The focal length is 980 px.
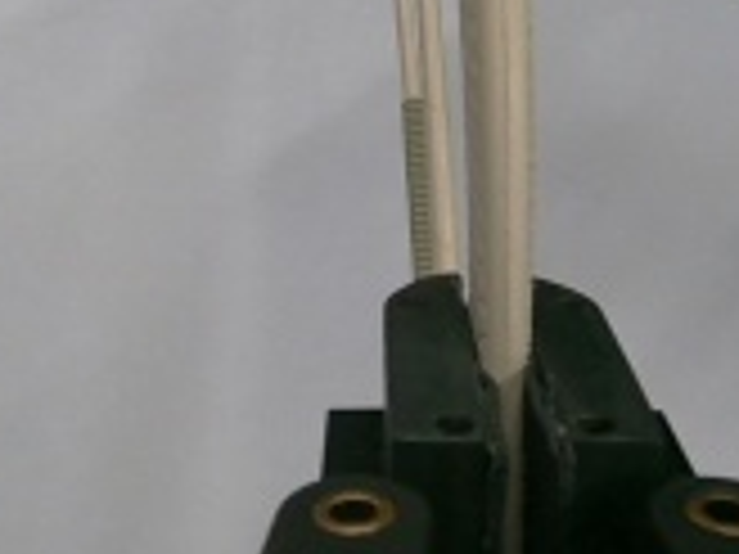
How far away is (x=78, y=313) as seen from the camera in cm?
28.4

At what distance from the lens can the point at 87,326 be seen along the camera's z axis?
281 mm

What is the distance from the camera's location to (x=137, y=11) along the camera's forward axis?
0.384 metres

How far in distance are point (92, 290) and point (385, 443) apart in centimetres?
22.6

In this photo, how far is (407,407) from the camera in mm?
83

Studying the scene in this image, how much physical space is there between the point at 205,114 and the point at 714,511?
29.8cm

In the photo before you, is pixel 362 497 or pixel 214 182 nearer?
pixel 362 497

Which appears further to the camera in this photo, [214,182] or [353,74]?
[353,74]

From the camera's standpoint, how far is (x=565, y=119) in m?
0.379

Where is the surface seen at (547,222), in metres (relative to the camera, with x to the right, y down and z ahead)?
(0.062, -0.019, 0.340)

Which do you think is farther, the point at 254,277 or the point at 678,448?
the point at 254,277

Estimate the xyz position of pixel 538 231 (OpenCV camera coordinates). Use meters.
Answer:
(0.058, -0.015, 0.336)

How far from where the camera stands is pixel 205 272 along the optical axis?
30.1 cm

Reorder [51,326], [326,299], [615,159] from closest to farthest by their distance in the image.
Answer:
1. [51,326]
2. [326,299]
3. [615,159]

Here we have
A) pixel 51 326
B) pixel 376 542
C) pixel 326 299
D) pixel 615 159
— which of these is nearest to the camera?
pixel 376 542

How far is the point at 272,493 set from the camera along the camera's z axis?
25.5 centimetres

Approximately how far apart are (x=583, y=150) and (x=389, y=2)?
0.357 ft

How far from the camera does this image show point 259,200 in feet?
1.066

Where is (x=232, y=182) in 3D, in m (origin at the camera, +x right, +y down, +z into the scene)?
(-0.046, -0.031, 0.328)

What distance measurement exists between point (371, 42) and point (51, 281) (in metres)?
0.169

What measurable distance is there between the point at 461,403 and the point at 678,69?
365 mm

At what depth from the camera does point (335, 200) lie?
330 millimetres

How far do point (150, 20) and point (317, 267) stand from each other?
0.138 meters
